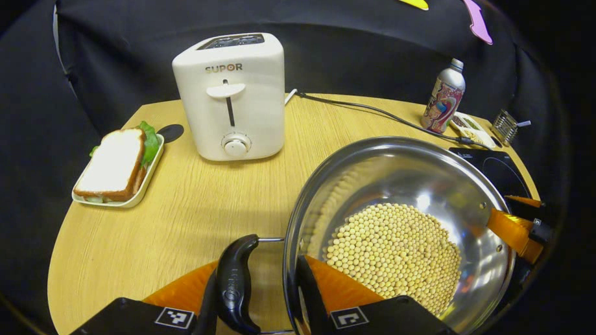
Input: Depth of the spot at pixel (x=345, y=212) from the viewer? Answer in a sentence.
Output: Judging by eye, the spot at pixel (x=345, y=212) is 20.5 cm from the camera.
Input: Please compute the straight-line distance between the spot at pixel (x=144, y=255) and the spot at pixel (x=189, y=186). Reply in plain English.
Output: Straight-line distance, the spot at pixel (x=144, y=255) to the spot at pixel (x=189, y=186): 10.6 cm.
Input: what's the real distance the spot at pixel (x=393, y=141) to the spot at pixel (x=190, y=306)
Answer in a sentence.
Output: The segment joining the spot at pixel (x=393, y=141) and the spot at pixel (x=190, y=306) has a length of 22.7 cm.
Input: how far away is the spot at pixel (x=189, y=186) from the camera in this shot
Answer in a sentence.
Output: From the lens, the spot at pixel (x=189, y=186) is about 21.8 cm away.
